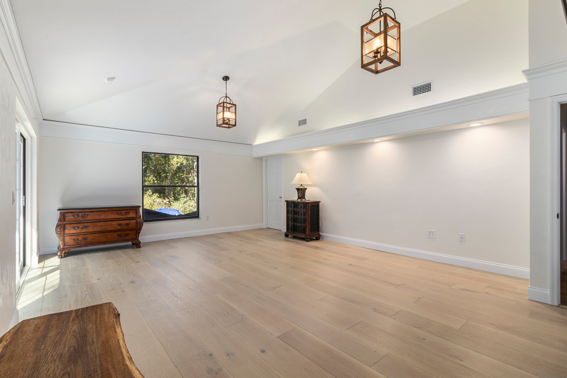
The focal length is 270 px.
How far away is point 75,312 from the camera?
1157mm

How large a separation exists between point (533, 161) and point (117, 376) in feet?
11.9

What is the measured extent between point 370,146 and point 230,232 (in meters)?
3.87

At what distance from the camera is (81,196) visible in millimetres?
5000

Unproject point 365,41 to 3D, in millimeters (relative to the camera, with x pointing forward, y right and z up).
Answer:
(2270, 685, 1226)

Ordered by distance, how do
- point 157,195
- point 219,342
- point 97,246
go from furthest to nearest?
point 157,195
point 97,246
point 219,342

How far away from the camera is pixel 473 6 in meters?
3.70

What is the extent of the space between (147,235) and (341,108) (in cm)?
477

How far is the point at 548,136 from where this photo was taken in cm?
262

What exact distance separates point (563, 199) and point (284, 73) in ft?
14.0

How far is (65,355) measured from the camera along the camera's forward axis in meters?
0.87

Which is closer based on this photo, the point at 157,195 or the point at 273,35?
the point at 273,35

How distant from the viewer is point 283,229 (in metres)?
6.93

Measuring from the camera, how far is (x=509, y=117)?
3.33 m

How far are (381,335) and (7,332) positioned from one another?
7.07ft

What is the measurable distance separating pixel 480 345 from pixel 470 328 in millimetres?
244

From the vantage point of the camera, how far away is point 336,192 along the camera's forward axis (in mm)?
5625

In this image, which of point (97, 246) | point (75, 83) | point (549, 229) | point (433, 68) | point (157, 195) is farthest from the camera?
point (157, 195)

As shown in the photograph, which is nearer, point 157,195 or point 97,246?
point 97,246

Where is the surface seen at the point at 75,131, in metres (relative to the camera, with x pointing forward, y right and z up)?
(4.94, -3.76, 1.05)

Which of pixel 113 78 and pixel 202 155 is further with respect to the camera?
pixel 202 155

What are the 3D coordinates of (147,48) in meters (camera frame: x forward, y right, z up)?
(2.88, -1.43, 1.48)

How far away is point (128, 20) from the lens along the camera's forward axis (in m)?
2.31
